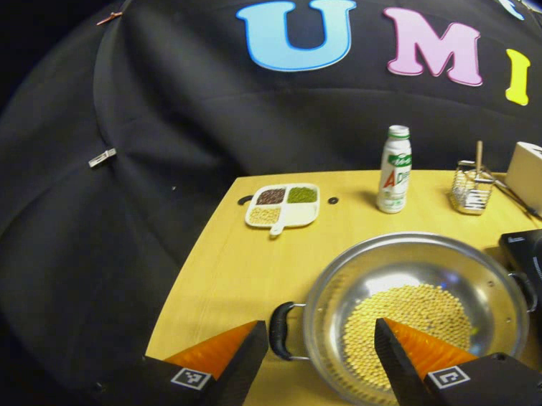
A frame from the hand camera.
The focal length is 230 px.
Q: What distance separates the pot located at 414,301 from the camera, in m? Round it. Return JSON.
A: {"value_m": 0.25}
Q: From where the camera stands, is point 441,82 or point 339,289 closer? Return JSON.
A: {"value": "point 339,289"}
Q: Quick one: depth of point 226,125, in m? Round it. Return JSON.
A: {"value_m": 0.64}
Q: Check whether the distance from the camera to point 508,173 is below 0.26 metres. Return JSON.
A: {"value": false}
